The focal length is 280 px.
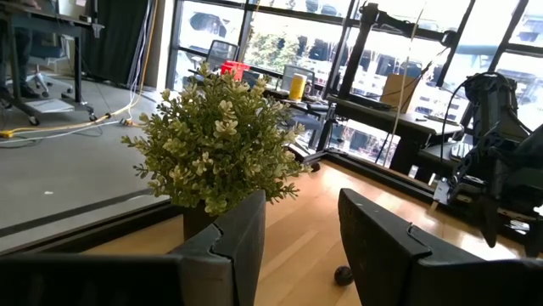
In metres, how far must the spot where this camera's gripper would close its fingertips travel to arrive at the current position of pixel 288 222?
0.35

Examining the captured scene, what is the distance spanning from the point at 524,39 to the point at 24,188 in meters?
3.34

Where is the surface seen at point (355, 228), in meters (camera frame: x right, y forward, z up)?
(0.025, 0.085, -0.022)

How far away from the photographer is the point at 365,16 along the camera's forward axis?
1.00m

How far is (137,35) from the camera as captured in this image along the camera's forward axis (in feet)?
9.44

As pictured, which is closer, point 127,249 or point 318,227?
point 127,249

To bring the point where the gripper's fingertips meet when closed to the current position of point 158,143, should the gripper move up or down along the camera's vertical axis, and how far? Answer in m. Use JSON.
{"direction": "up", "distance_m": 0.031}

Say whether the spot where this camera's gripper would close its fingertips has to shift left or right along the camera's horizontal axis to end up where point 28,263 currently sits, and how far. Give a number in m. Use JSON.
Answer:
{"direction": "left", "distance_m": 0.043}

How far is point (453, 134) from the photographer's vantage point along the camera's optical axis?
1.06m

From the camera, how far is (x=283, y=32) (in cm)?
304.8

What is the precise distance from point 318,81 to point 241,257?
3.09 m

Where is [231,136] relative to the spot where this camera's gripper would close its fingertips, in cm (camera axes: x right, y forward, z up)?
(-5.0, 14.9, 3.7)

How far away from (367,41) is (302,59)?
2061 millimetres

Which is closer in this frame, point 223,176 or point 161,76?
point 223,176

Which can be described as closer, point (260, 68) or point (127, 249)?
point (127, 249)

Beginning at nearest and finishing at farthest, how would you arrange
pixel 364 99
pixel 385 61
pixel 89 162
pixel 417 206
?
pixel 417 206 → pixel 364 99 → pixel 89 162 → pixel 385 61

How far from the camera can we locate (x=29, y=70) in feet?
7.28

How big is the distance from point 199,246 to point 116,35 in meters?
3.55

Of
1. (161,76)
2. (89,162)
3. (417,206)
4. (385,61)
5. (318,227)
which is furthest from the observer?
(161,76)

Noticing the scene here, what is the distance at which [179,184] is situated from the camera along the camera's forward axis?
0.25m

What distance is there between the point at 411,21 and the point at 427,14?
5.5 cm

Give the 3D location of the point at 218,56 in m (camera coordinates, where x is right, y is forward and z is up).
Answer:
(-0.620, 3.054, 1.105)

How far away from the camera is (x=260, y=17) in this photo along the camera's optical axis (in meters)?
3.12

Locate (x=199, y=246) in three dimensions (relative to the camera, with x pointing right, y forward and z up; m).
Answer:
(-0.017, 0.063, -0.021)

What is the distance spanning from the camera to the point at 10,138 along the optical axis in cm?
181.5

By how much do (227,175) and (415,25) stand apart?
0.97 metres

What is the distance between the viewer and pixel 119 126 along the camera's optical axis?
255.9cm
